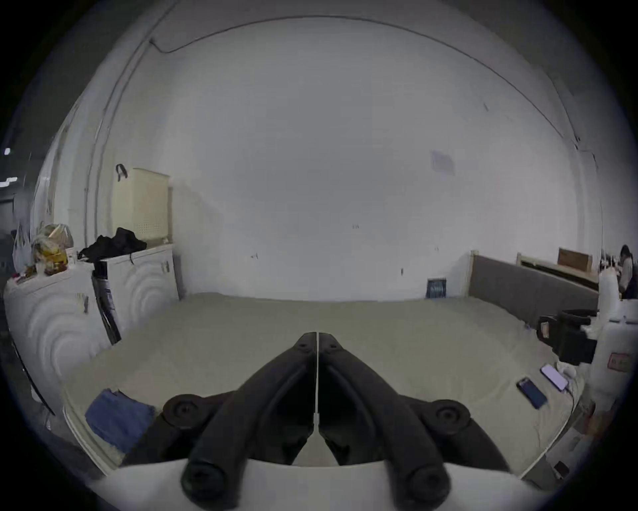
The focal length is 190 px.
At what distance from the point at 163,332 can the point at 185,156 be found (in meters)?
1.229

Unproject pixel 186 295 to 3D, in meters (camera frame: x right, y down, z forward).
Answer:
(-1.047, 0.306, 1.224)

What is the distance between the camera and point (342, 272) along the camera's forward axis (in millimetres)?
1194

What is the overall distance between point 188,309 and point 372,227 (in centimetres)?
121.6

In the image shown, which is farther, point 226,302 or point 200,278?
point 200,278

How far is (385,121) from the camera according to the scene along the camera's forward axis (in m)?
1.034

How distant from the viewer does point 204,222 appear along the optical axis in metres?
1.143

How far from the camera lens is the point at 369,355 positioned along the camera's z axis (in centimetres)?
61.9

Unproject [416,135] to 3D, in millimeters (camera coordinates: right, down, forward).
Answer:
(691, -861, 1046)

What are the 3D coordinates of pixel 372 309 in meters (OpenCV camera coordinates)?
(0.309, 0.307, 1.041)

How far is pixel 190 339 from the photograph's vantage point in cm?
61.1

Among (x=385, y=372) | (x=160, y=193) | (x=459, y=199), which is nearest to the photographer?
(x=385, y=372)

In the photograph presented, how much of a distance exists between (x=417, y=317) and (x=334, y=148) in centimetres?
111.6

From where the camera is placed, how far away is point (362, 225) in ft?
3.776

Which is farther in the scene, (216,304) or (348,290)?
(348,290)

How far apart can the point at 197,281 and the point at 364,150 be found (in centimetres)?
148.3

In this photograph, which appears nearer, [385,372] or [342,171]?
[385,372]

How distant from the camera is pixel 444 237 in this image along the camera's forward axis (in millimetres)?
1159

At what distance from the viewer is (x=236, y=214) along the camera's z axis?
44.80 inches

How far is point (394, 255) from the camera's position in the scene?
1.180 meters

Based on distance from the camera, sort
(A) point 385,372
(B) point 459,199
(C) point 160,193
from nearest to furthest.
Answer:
(A) point 385,372 → (C) point 160,193 → (B) point 459,199

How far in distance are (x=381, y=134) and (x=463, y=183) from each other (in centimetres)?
73.1

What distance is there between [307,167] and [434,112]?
113.5 cm
